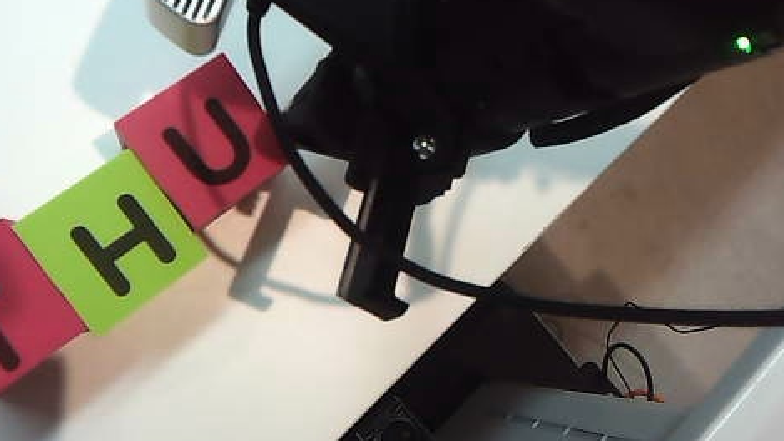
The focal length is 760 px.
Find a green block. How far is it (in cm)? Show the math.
Position in the image: (112, 243)
Edges: (56, 281), (167, 198)
Span in pixels = √((167 − 56)² + (281 − 198)²) = 139 px
Real span ≈ 5.0 cm
Depth = focal length × real span / span in pixels = 760 × 5.0 / 139 = 27.3 cm
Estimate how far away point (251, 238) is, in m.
0.35
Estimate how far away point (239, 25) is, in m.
0.36
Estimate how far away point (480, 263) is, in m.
0.37
